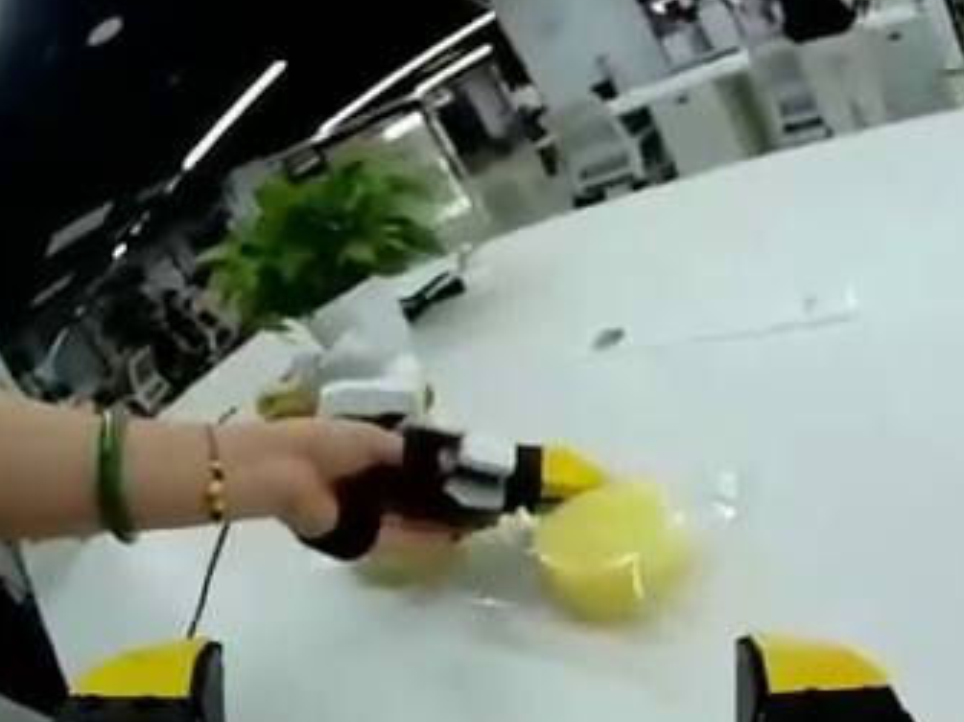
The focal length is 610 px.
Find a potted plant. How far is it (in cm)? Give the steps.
Position in the image: (335, 231)
Opposite edges: (296, 321), (360, 160)
Apparent span = √((360 - 296)² + (321 - 160)²) = 173 px
Actual span ≈ 26.3 cm
Distance from the camera = focal length × actual span / apparent span = 610 × 26.3 / 173 = 92.7 cm
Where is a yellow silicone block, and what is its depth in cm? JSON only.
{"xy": [617, 547], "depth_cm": 29.8}
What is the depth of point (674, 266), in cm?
69.5
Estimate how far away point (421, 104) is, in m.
5.48
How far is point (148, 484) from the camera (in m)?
0.28
